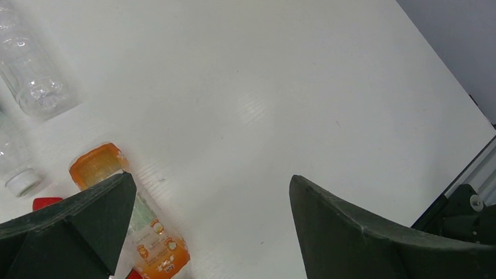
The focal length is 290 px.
Is a 14 centimeters forward movement of the gripper going to overshoot the white cap at <22, 183> with the fingertips?
Yes
As seen in the picture, which way should the gripper move horizontally to make room between itself and the white cap at <22, 183>?
Right
